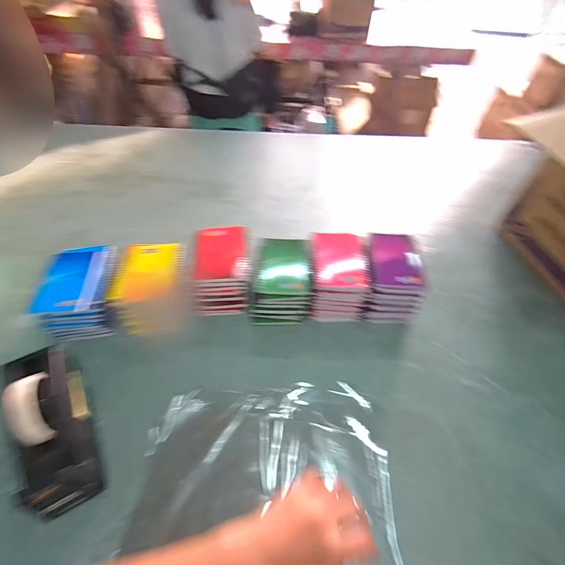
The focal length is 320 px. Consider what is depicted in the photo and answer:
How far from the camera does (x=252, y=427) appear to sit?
50.2cm

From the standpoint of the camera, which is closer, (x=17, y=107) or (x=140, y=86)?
(x=17, y=107)

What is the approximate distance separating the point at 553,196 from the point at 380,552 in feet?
2.34

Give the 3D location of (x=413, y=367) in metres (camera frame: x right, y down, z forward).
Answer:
(0.232, 0.151, 0.562)

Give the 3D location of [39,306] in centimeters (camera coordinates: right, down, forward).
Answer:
(-38.9, 3.9, 50.9)

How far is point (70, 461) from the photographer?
0.42 meters

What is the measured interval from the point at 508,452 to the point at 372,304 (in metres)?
0.30

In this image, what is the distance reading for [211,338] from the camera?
0.58 metres

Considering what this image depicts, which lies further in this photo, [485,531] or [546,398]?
[546,398]

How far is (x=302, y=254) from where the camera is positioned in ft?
1.96

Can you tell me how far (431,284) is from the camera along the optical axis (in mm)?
664

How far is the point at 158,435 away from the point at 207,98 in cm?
170.3

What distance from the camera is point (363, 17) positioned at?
1.80 metres

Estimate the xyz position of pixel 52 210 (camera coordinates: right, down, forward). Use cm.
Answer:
(-58.8, -18.5, 81.3)

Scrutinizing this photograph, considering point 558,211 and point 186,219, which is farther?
point 186,219

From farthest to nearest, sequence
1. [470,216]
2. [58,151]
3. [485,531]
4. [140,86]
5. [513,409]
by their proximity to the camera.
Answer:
[140,86]
[58,151]
[470,216]
[513,409]
[485,531]

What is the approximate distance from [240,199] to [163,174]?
10.07 inches

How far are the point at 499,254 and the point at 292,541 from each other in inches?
29.52

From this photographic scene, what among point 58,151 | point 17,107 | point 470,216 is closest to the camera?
point 470,216

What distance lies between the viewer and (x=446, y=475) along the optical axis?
466mm

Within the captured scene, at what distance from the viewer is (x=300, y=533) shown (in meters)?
0.25

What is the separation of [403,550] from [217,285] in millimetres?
464

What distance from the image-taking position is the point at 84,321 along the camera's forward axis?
54.8 centimetres
